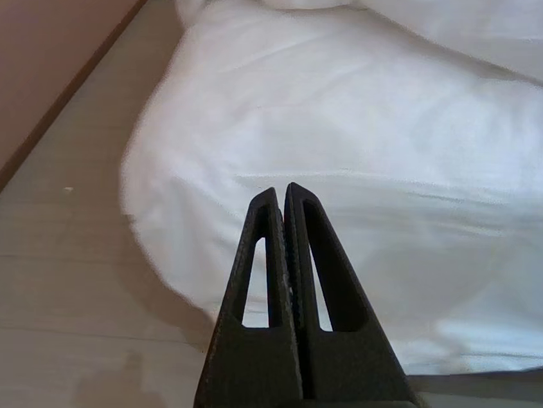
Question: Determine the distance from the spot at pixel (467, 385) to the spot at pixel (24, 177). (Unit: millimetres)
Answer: The distance of the spot at pixel (467, 385) from the spot at pixel (24, 177) is about 1273 millimetres.

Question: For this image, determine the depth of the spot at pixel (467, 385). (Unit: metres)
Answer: From the viewpoint of this photo, the spot at pixel (467, 385) is 0.801 metres away.

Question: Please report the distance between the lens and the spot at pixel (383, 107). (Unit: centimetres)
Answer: The distance from the camera to the spot at pixel (383, 107) is 45.0 centimetres.

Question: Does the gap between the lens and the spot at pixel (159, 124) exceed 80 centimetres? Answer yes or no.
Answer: no

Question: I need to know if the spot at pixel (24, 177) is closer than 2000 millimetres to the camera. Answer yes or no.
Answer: yes

